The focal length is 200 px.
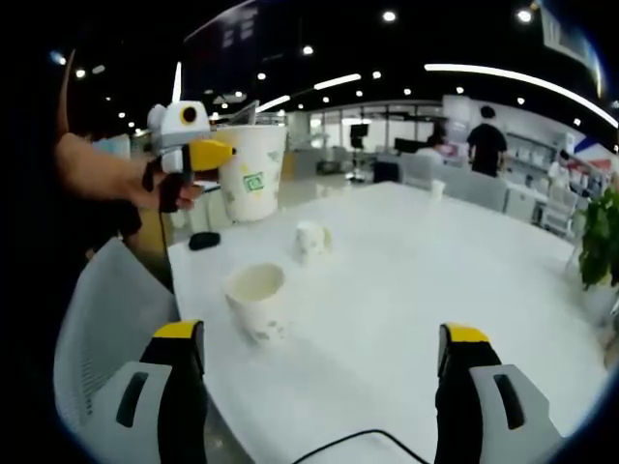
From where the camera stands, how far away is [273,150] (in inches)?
6.69

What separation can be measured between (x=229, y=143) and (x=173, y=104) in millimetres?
155

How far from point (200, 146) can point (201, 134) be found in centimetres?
11.2

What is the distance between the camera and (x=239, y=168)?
16.6cm

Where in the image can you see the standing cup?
(256, 303)

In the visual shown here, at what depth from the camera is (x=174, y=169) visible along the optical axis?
0.169 m

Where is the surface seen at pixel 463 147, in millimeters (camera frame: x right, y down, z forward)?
(2420, -1430, 2486)

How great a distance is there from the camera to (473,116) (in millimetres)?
3453

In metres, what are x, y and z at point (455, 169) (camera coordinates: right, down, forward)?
(0.864, -0.404, 1.014)

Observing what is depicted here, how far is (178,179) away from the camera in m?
0.229

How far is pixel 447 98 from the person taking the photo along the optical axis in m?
3.753

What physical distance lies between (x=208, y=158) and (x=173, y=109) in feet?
0.472

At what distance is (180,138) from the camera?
0.684ft

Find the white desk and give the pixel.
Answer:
(406,290)

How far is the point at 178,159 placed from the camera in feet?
0.541

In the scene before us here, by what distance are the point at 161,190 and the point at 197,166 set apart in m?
0.135

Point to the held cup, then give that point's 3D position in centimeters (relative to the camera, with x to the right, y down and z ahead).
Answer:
(251, 172), at (-5.7, -5.5, 17.0)
